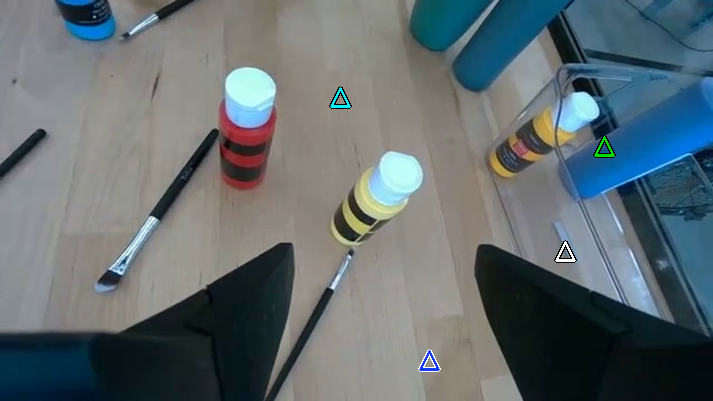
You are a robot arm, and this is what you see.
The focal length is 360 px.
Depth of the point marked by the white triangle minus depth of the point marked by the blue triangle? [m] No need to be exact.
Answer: 0.08
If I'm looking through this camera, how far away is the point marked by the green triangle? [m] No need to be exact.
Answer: 0.35
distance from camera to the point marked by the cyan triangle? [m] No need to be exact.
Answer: 0.34
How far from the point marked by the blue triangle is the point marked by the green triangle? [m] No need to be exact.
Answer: 0.27
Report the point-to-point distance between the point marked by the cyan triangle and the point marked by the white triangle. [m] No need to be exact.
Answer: 0.26
